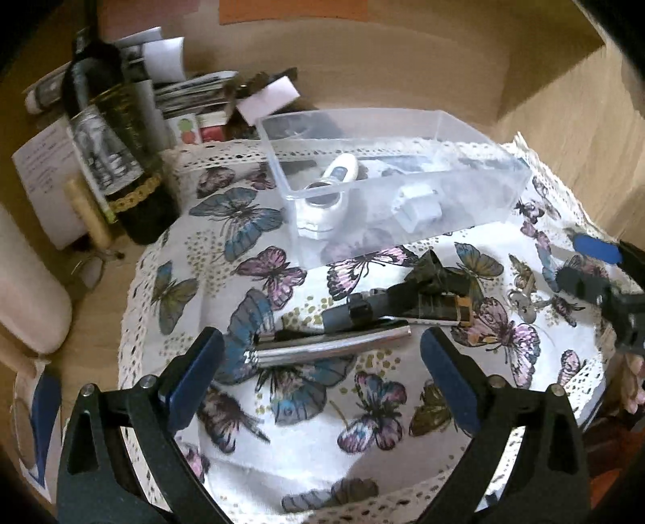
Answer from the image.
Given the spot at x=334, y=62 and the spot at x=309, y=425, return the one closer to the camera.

the spot at x=309, y=425

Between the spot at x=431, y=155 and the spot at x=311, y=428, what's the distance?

366 millimeters

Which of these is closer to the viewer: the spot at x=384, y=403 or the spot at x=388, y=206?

the spot at x=384, y=403

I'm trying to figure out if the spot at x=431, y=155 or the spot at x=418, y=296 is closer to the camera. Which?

the spot at x=418, y=296

